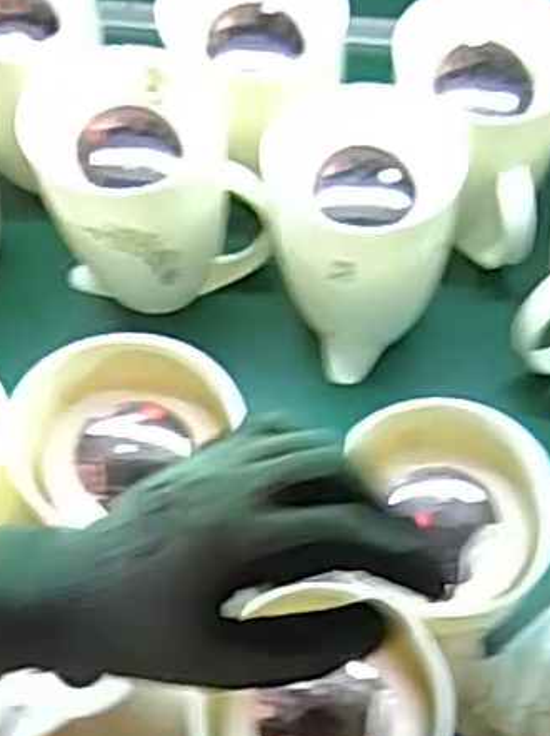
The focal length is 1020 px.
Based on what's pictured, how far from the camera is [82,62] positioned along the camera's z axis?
0.915 m

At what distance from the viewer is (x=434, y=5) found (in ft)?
2.997

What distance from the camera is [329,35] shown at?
914 millimetres

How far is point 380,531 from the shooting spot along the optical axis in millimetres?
353

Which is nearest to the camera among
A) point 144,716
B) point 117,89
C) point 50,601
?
point 50,601

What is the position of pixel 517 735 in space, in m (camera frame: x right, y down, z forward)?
(0.167, 0.254, 0.670)

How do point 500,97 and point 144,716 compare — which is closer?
point 144,716

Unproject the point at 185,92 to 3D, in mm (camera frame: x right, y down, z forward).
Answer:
(-70, -222, 916)

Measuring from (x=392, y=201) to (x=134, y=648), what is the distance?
53.8 cm

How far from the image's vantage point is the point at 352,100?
2.872 ft

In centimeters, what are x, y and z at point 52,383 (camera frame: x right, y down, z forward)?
(-15.3, 1.4, 74.3)

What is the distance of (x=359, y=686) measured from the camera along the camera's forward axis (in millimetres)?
630

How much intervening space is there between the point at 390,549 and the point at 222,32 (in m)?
0.689

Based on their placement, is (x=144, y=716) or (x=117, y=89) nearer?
(x=144, y=716)

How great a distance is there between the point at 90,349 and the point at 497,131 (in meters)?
0.380

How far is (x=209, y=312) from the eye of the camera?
1007 mm

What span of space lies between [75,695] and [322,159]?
1.582 feet

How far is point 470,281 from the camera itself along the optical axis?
1.013 metres

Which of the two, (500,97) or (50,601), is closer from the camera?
(50,601)

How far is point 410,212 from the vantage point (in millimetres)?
818

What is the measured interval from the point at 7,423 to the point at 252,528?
0.438 m

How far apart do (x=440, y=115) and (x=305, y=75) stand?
4.76 inches

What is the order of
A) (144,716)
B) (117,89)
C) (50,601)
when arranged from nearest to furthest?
1. (50,601)
2. (144,716)
3. (117,89)
